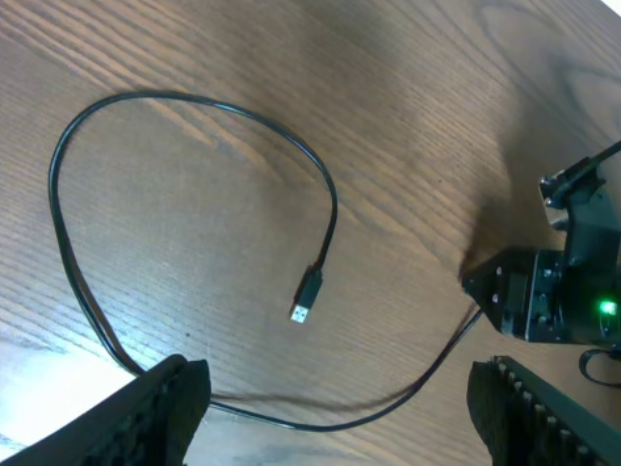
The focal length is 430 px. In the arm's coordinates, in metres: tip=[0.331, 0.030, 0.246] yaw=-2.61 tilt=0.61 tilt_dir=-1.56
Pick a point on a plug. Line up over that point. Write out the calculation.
Plug: at (313, 280)
Spot straight below the gripper: (231, 292)
Error right in the picture ≈ 0.064 m
Error up in the picture ≈ 0.010 m
Picture right, in the arm's axes = (cos(yaw), sin(yaw)) = (cos(-2.61), sin(-2.61)) = (-0.862, -0.507)
Picture up, in the arm's axes = (-sin(yaw), cos(yaw)) = (0.507, -0.862)
Move = error right × picture right + error up × picture up = 0.064 × (-0.862, -0.507) + 0.010 × (0.507, -0.862) = (-0.050, -0.041) m
Goal = tip + move = (0.331, 0.030) + (-0.050, -0.041) = (0.281, -0.011) m
Distance to move = √((-0.050)² + (-0.041)²) = 0.065 m
Lined up before the move (within 0.02 m)? 0.065 ≥ 0.02, so no
